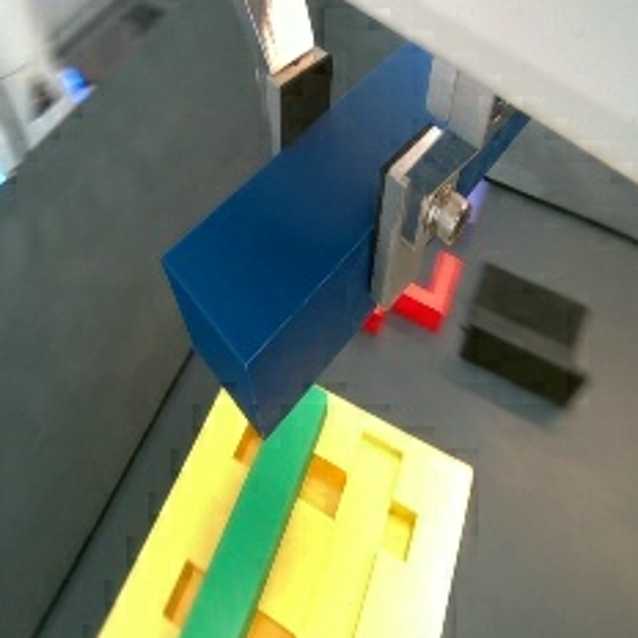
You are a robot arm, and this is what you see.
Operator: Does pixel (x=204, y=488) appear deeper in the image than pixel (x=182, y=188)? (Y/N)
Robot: N.
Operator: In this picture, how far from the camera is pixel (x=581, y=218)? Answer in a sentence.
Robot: Looking through the camera, pixel (x=581, y=218) is about 23.0 inches away.
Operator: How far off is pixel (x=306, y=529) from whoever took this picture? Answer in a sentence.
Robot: The depth at pixel (x=306, y=529) is 13.8 inches.
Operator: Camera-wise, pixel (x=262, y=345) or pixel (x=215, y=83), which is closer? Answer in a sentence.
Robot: Comparing how far pixel (x=262, y=345) and pixel (x=215, y=83) are from the camera, the nearer is pixel (x=262, y=345).
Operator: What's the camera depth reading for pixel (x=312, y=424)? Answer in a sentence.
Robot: Measured from the camera, pixel (x=312, y=424) is 14.2 inches away.
